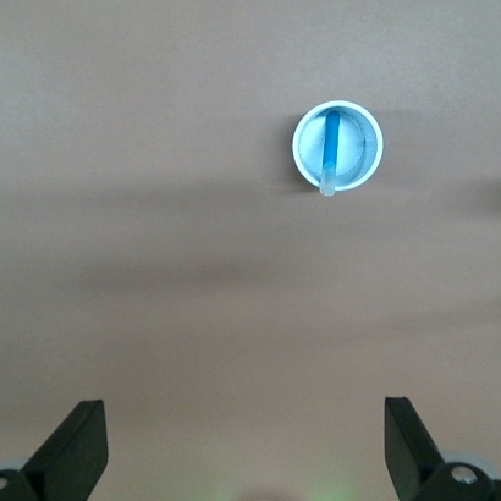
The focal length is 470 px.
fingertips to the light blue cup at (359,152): 0.446m
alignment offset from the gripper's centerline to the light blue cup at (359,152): right 0.114m and up 0.110m
